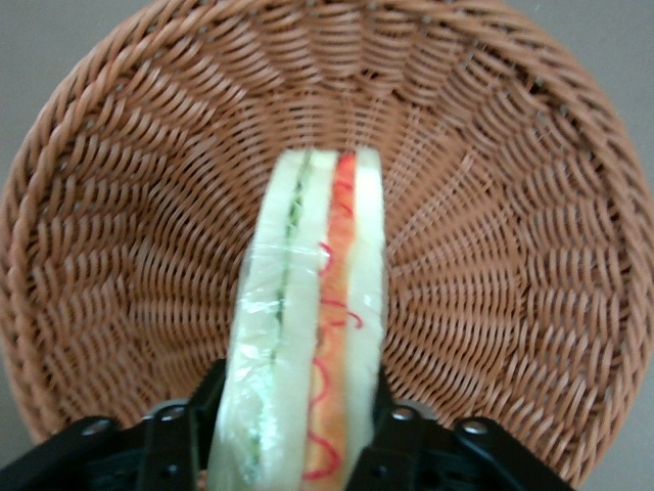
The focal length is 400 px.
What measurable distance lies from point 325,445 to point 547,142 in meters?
0.159

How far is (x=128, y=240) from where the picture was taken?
21.1cm

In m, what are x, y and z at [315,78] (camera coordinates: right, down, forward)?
(-0.007, -0.085, 0.196)

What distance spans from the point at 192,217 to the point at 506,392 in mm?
197

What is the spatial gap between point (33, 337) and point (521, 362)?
0.804ft

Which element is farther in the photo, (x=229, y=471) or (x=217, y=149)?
(x=217, y=149)

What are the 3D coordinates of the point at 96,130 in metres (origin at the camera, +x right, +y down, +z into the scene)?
(-0.100, -0.052, 0.169)

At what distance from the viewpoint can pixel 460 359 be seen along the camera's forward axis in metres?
0.223

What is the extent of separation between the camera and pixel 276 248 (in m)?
0.153

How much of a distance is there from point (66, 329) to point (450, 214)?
0.201 m

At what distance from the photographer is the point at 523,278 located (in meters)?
0.216

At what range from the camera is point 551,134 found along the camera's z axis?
0.576ft

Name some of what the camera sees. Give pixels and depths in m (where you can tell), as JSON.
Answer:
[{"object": "weave", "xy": [491, 225], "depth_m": 0.212}, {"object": "clear-wrapped sandwich", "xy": [312, 338]}]

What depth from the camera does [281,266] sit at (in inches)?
5.85

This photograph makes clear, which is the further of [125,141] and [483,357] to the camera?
[483,357]

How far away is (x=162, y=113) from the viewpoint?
0.605 feet

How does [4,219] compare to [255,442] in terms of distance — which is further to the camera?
[4,219]

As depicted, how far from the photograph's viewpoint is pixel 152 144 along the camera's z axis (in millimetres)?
192
